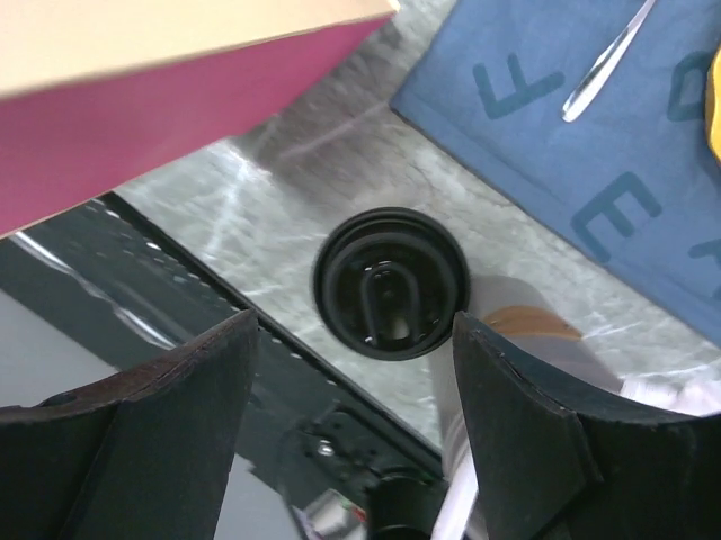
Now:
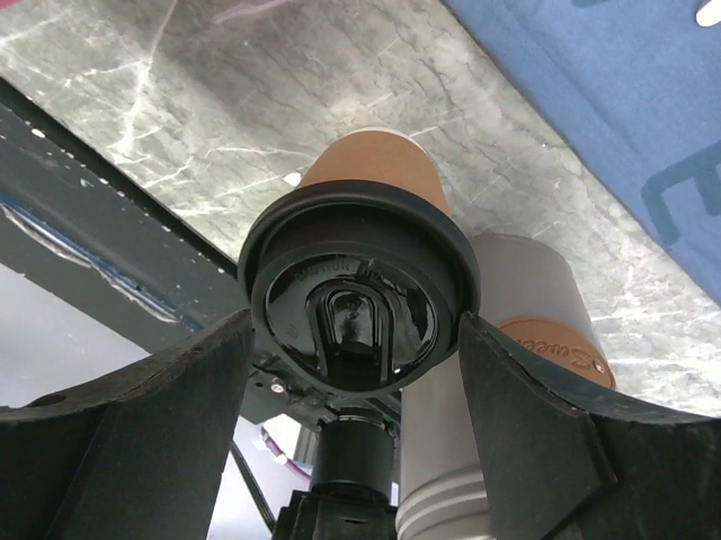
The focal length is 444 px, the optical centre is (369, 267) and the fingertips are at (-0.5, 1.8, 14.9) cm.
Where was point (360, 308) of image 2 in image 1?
[394, 285]
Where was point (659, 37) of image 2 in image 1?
[546, 130]
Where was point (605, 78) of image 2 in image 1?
[522, 157]
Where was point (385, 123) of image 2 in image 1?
[391, 204]
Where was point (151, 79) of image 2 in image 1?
[236, 198]
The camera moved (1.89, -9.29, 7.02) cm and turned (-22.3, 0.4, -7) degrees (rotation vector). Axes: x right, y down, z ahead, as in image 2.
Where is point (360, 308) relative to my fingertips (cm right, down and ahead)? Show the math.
Match in image 1: (394, 285)
Lens distortion: small
With the camera's turn undone = (394, 285) rotated by (22.3, -0.4, 7) degrees = (401, 109)
Shift in y = 109 − 308 = -199 px
Pixels from centre = 109 − 267 = -158 px
Depth = (focal length × move down − pixels from centre × move ahead) / shift = (444 × (-9.29) − (-158) × 7.02) / (-199) = (-4124.76 − (-1109.16)) / (-199) = -3015.6 / (-199) = 15.2 cm
Right of the camera = (x − centre x) × depth / focal length = (360 − 369) × 15.2 / 444 = -0.3 cm
Down from the camera = (y − centre y) × depth / focal length = (308 − 267) × 15.2 / 444 = 1.4 cm
Offset = (right, down, depth) − fingertips = (-0.3, 1.4, 15.2) − (-0.5, 1.8, 14.9) = (0.2, -0.4, 0.3) cm
Between the fingers? yes
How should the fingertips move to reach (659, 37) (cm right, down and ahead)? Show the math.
Match in image 1: (546, 130)
Lens distortion: small
With the camera's turn undone = (546, 130) rotated by (22.3, -0.4, 7) degrees = (612, -66)
Shift in y = -66 − 37 = -103 px
Pixels from centre = -66 − 267 = -333 px
Depth = (focal length × move down − pixels from centre × move ahead) / shift = (444 × (-9.29) − (-333) × 7.02) / (-103) = (-4124.76 − (-2337.66)) / (-103) = -1787.1 / (-103) = 17.4 cm
Right of the camera ≈ 11.6 cm
Down from the camera ≈ -9.2 cm
Offset = (right, down, depth) − fingertips = (11.6, -9.2, 17.4) − (-0.5, 1.8, 14.9) = (12.1, -11.0, 2.5) cm
Between the fingers? no
